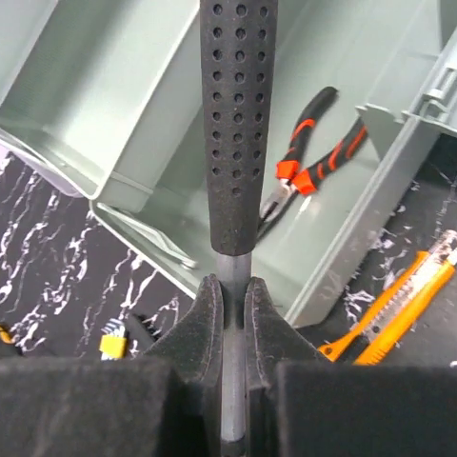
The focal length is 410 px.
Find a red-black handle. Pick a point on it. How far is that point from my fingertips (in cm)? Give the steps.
Where the fingertips would meet: pixel (219, 281), depth ≈ 14.9 cm
Red-black handle: pixel (323, 99), depth ≈ 37.5 cm
Ahead = object depth - fingertip depth = 37.5 - 14.9 = 22.6 cm
Right of the fingertips ≈ 8.2 cm
Down from the fingertips ≈ -13.9 cm
Distance = √(ahead² + right² + down²) = √(22.6² + 8.2² + (-13.9)²) = 27.8 cm
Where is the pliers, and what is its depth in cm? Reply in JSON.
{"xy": [298, 180], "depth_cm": 36.4}
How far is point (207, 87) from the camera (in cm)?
9.2
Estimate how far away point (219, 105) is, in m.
0.094
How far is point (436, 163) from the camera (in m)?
0.332
